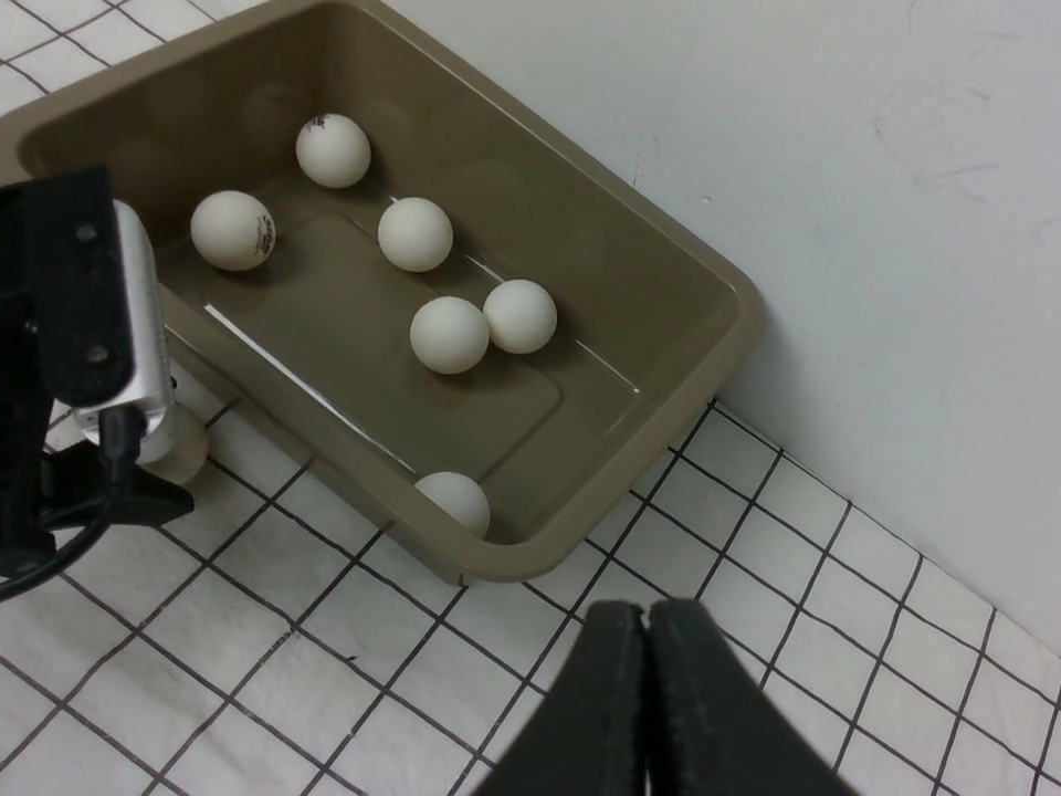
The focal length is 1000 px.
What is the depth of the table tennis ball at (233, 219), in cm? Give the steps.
Physical size ≈ 4.0 cm
Edge pixels: (233, 190), (233, 270)
Apparent size = 270 − 190 = 80 px
Depth = focal length × physical size ÷ apparent size = 1000 × 4.0 ÷ 80 = 50.0 cm
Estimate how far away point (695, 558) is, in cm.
51.6
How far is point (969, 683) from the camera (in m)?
0.526
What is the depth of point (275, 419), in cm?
38.6
